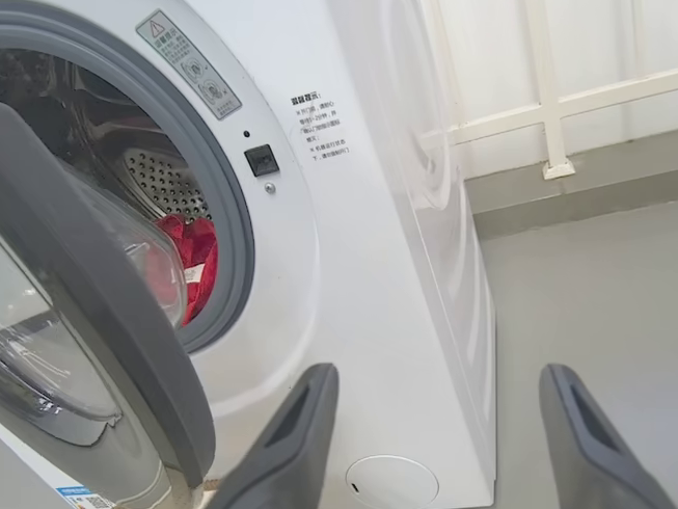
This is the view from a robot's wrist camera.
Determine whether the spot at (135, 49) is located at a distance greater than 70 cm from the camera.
no
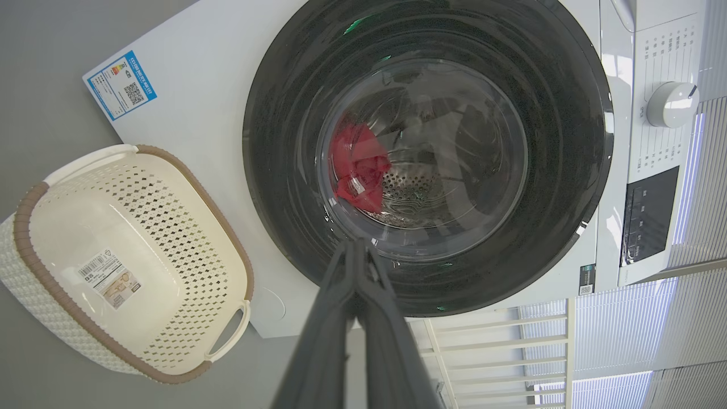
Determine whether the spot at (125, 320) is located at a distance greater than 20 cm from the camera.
yes
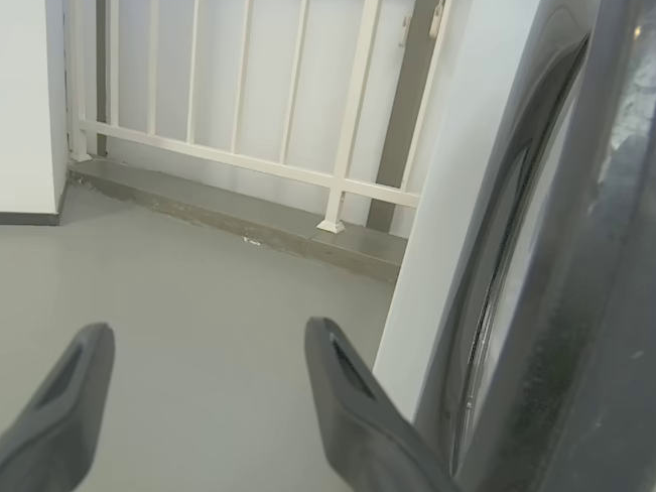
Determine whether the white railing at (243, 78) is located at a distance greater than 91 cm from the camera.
yes
